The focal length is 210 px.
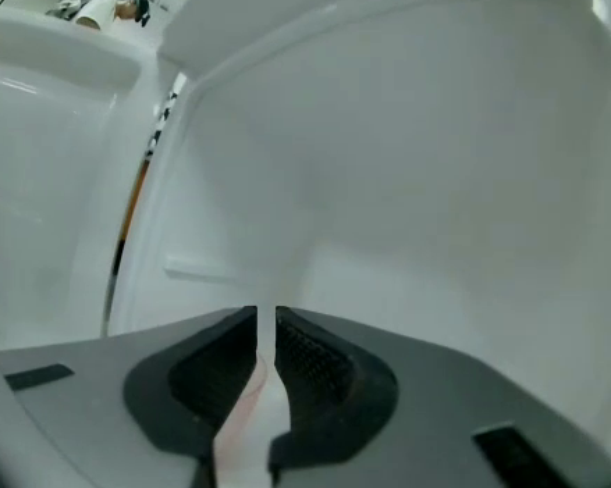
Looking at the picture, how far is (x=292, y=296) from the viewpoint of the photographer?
25.7 cm

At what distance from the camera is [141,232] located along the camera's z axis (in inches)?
5.44

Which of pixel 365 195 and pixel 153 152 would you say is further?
pixel 365 195

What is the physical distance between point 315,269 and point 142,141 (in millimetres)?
219

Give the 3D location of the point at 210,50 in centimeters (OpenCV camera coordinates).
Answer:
(-7.2, -15.5, 11.3)

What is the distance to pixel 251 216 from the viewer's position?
21.8 cm

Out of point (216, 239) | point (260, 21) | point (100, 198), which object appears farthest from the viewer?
point (216, 239)

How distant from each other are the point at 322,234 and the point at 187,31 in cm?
24.1

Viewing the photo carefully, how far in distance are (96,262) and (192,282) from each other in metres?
0.088

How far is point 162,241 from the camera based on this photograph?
5.82 inches

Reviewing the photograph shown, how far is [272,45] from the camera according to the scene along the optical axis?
88 millimetres

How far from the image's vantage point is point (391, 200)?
20.4 centimetres

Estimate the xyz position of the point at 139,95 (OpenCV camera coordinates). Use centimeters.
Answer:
(-13.8, -12.2, 11.3)

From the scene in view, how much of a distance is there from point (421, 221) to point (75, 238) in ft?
1.008

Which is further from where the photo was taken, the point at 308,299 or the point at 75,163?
the point at 308,299

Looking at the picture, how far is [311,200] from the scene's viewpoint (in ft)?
0.829

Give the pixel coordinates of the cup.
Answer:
[238,423]

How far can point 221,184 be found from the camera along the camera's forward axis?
0.179m
